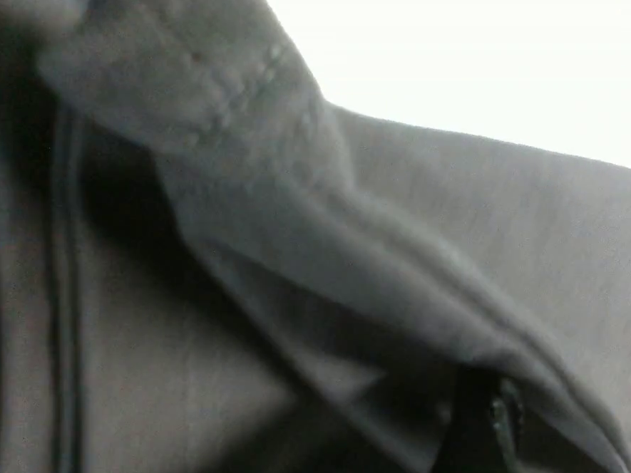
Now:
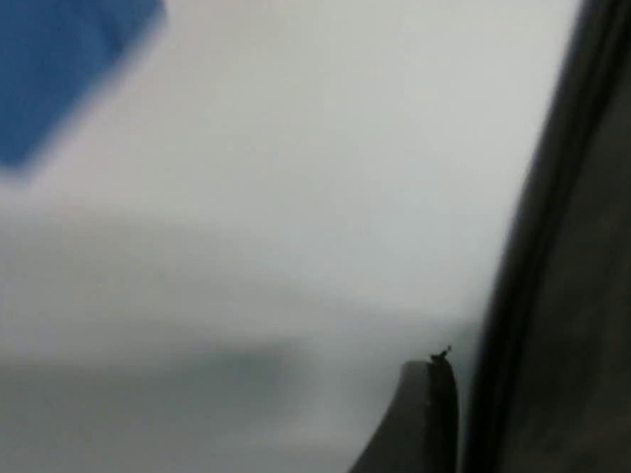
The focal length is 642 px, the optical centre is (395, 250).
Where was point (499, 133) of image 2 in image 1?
out of view
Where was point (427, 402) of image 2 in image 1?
on the gripper
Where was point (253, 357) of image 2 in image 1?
out of view
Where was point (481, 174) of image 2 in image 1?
out of view
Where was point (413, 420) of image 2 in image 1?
on the gripper
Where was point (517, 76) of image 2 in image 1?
out of view
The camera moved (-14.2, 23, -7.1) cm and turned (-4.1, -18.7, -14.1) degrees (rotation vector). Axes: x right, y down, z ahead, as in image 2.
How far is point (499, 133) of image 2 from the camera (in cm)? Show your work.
Same point in image 1: out of view, so can't triangulate
Depth by eye ≈ 17.8 cm
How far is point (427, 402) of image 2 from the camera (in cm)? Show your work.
Same point in image 1: it moves with the camera, so can't triangulate
Depth by eye ≈ 9.6 cm
